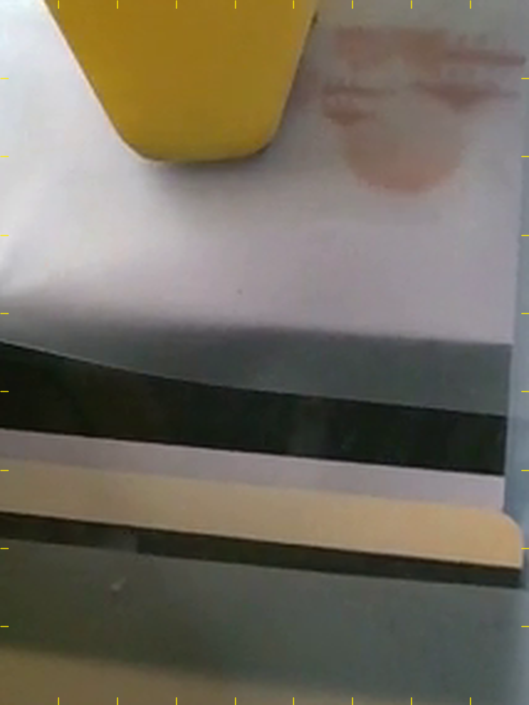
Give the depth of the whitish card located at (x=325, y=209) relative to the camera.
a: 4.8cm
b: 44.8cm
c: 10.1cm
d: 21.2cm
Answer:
c
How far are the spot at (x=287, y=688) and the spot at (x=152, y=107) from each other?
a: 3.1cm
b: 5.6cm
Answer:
b
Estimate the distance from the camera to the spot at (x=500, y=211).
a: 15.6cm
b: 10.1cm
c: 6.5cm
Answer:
b
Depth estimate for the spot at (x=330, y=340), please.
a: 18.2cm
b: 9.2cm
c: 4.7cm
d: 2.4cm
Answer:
b
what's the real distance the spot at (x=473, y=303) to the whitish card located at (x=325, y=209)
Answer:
1.8cm.
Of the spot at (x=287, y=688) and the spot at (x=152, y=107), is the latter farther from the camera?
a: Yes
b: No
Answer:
a
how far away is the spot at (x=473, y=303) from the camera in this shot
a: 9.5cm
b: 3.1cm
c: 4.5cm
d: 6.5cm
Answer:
a
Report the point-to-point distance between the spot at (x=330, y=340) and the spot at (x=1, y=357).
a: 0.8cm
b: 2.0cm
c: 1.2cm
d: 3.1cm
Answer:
d
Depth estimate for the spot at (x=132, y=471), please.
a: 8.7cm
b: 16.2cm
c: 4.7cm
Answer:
a
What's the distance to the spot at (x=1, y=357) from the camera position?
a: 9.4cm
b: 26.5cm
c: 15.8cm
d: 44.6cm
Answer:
a
